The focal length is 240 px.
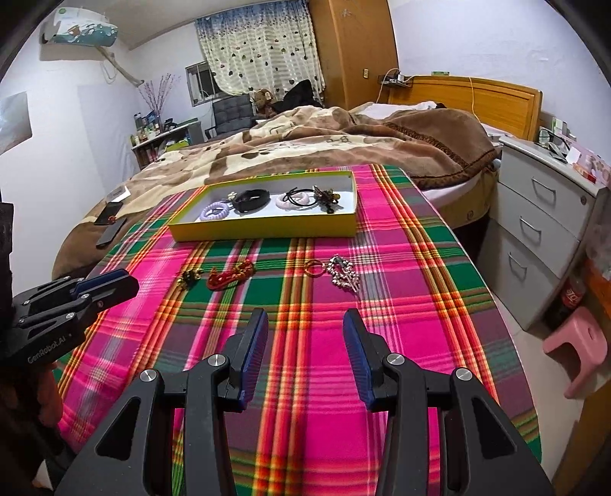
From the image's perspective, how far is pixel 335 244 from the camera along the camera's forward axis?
0.906ft

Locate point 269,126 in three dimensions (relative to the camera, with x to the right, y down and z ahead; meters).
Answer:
(-0.215, -0.815, 1.313)

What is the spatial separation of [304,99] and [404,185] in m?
2.408

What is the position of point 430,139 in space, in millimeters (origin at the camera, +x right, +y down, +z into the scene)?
(479, -442, 720)

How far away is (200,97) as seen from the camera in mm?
2114

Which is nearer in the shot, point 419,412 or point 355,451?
point 419,412

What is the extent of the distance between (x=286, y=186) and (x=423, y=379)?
1.280 ft

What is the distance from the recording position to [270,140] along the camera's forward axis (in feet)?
3.663

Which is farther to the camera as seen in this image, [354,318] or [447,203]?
[447,203]

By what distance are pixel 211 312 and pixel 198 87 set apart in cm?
296.8

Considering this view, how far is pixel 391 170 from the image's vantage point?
0.451 m

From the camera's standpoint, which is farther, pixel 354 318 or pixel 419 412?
pixel 354 318

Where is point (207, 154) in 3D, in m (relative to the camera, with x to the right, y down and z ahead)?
(-0.484, -0.512, 1.037)

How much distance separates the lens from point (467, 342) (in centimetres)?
15.0

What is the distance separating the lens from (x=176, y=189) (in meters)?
0.751

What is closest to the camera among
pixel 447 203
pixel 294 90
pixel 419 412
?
pixel 419 412

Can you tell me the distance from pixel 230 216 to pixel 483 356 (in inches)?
15.15

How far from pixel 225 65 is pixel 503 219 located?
286.0cm

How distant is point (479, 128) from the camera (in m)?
0.565

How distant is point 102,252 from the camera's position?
517 mm

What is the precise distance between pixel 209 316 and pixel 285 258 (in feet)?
0.348

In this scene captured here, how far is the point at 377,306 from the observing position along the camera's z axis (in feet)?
0.652

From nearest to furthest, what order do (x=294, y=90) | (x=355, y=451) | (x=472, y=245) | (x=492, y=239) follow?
1. (x=355, y=451)
2. (x=492, y=239)
3. (x=472, y=245)
4. (x=294, y=90)
